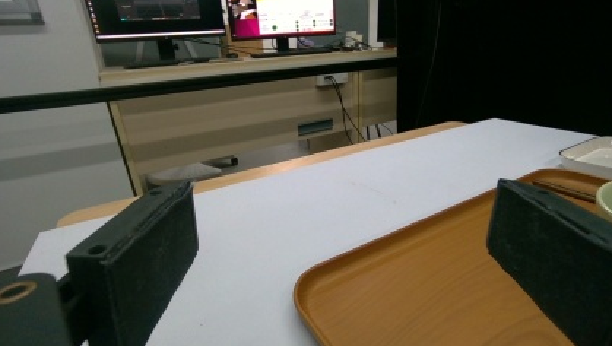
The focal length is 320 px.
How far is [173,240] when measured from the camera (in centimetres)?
8.0

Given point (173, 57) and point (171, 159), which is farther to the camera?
point (173, 57)

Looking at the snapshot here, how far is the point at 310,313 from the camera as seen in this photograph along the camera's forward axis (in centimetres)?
21.8

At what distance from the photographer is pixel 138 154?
4.267ft

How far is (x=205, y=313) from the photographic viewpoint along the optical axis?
0.743 feet

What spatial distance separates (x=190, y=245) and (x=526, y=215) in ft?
0.294

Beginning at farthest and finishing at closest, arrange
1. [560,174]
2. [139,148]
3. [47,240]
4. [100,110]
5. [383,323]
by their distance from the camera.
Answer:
[139,148] > [100,110] > [560,174] > [47,240] > [383,323]

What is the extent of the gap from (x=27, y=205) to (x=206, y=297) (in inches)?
51.28

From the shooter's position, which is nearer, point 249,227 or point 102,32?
point 249,227

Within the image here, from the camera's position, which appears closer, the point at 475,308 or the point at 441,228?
the point at 475,308

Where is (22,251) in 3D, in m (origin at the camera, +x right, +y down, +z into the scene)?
(-1.069, 0.298, 1.184)

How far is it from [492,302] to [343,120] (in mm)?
1539

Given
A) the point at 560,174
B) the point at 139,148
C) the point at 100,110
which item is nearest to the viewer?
the point at 560,174

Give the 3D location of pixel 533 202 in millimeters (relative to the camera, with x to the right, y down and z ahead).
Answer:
(56, 7, 77)

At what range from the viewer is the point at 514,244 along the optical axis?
82 millimetres

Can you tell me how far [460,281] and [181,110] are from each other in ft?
4.274

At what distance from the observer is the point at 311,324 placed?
196mm

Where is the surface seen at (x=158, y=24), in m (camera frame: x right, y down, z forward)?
(-0.699, -0.706, 1.486)

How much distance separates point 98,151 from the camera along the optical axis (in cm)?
119.5

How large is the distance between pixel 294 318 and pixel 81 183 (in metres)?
1.302

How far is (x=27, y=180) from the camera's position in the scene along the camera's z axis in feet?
3.673

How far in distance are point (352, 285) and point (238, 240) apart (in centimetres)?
12.6

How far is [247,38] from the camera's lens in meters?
1.674
